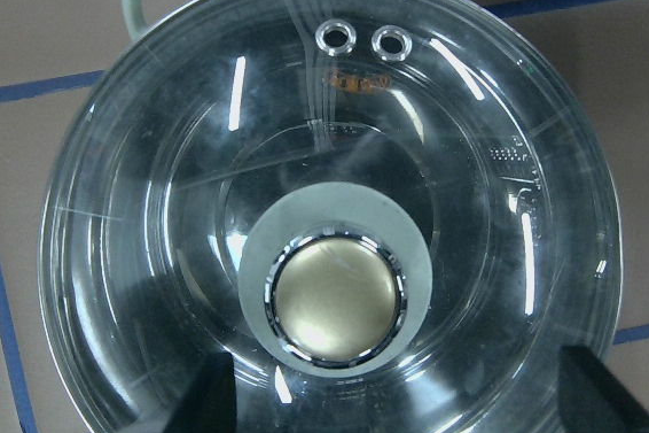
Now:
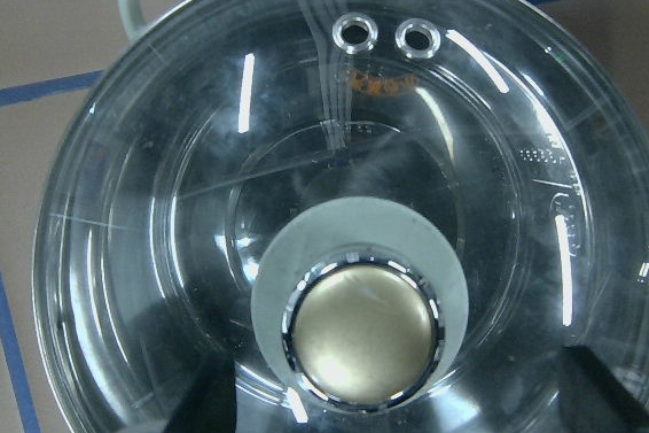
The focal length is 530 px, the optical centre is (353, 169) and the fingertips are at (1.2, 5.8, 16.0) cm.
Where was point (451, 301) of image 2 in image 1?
[416, 276]
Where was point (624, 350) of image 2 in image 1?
[576, 337]
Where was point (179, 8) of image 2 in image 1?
[177, 12]
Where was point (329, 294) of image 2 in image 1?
[306, 263]
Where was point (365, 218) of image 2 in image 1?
[340, 200]
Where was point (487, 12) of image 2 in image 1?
[457, 21]
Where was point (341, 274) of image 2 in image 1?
[317, 245]
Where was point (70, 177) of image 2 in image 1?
[72, 170]
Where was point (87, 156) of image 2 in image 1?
[89, 148]
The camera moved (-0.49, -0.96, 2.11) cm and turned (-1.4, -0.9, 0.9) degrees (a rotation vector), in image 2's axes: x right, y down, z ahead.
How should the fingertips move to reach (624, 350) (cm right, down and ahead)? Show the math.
Same point in image 1: (576, 337)
Lens distortion: small
With the camera's turn undone = (576, 337) rotated by (1.4, 0.9, -0.9) degrees = (587, 320)
Disparity in x = 587 − 624 = -37 px
Pixels from centre = 587 − 353 = 234 px
Depth = (focal length × move right − pixels from centre × move ahead) / disparity = (530 × (-0.49) − 234 × 2.11) / (-37) = (-259.7 − 493.74) / (-37) = -753.44 / (-37) = 20.4 cm
Right of the camera = (x − centre x) × depth / focal length = (624 − 353) × 20.4 / 530 = 10.4 cm
Down from the camera = (y − centre y) × depth / focal length = (350 − 169) × 20.4 / 530 = 7.0 cm
Offset = (right, down, depth) − fingertips = (10.4, 7.0, 20.4) − (1.2, 5.8, 16.0) = (9.2, 1.2, 4.4) cm
Between the fingers? no
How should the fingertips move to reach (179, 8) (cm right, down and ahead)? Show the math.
Same point in image 1: (177, 12)
Lens distortion: small
With the camera's turn undone = (177, 12) rotated by (1.4, 0.9, -0.9) degrees = (182, 1)
Disparity in y = 1 − 8 = -7 px, too small to triangulate
Depth ≈ 18.4 cm
Right of the camera = (x − centre x) × depth / focal length = (179 − 353) × 18.4 / 530 = -6.0 cm
Down from the camera = (y − centre y) × depth / focal length = (8 − 169) × 18.4 / 530 = -5.6 cm
Offset = (right, down, depth) − fingertips = (-6.0, -5.6, 18.4) − (1.2, 5.8, 16.0) = (-7.2, -11.4, 2.4) cm
Between the fingers? no
